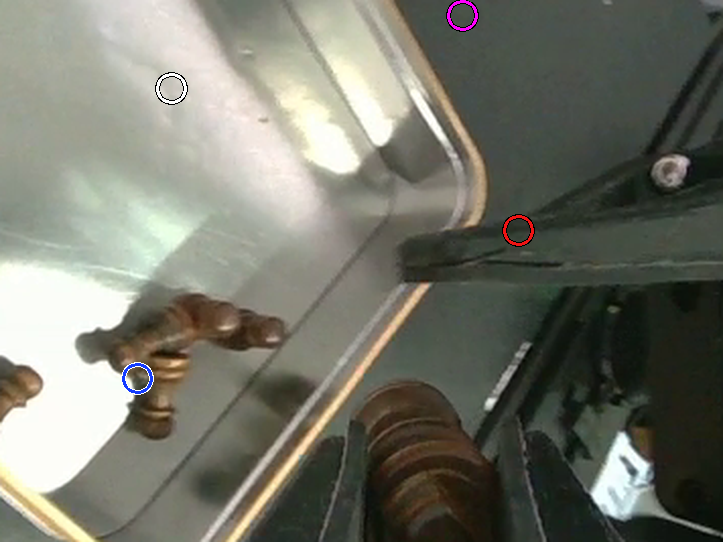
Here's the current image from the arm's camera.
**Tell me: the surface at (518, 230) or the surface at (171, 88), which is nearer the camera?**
surface at (518, 230)

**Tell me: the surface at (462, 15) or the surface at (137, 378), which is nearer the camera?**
surface at (137, 378)

